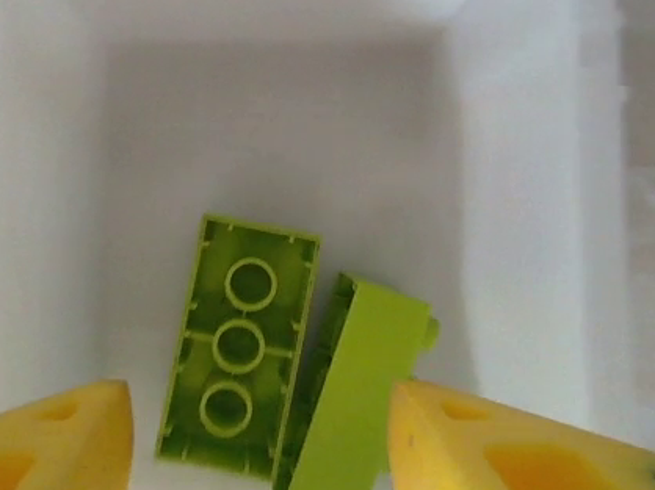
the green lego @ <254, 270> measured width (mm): 31
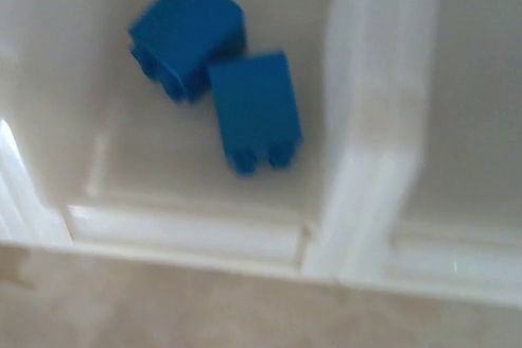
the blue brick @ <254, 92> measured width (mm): 32
